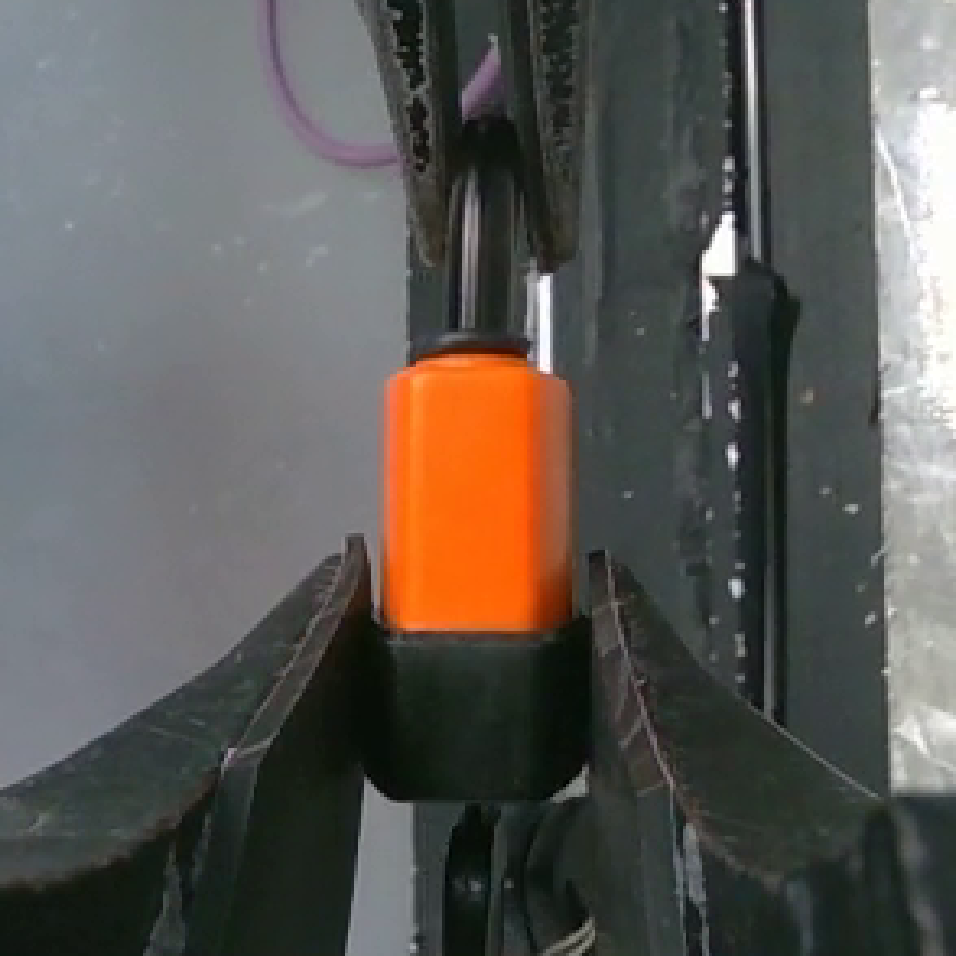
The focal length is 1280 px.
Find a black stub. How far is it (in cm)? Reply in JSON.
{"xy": [476, 717], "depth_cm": 11.9}
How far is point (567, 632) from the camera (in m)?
0.123
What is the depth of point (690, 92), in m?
0.389
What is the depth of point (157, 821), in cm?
7.2
